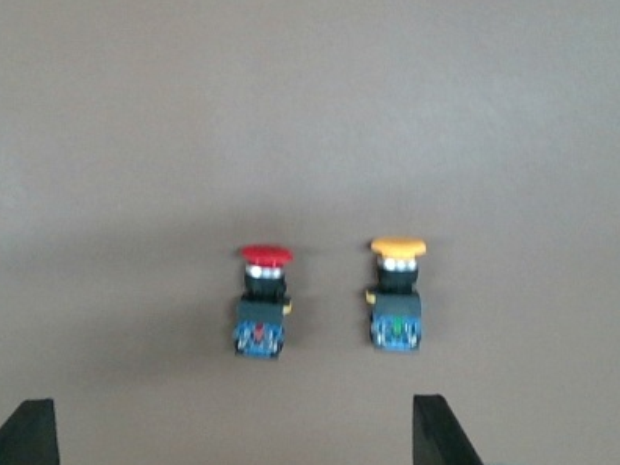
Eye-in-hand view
Tell me how far into the scene the spot at pixel <487, 126> sits, measured from the camera. (in inches) -> 17.7 in
Camera distance of the spot at pixel <454, 326>? (in inches) -> 18.3 in
What's the camera depth reading for the spot at pixel <274, 168>? (in inches) -> 18.0 in
